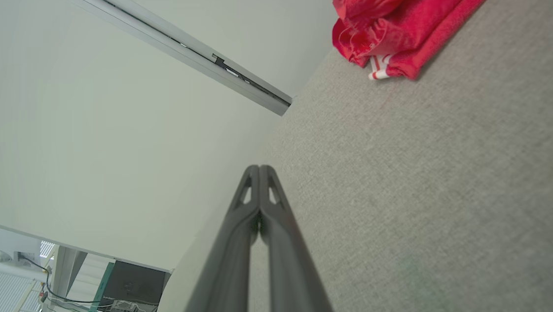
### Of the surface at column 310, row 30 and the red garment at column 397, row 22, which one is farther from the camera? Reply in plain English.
the surface at column 310, row 30

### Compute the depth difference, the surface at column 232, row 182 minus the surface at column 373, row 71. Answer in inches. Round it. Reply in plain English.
It's 25 inches deeper.

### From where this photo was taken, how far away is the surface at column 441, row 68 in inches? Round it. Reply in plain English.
Approximately 7 inches.

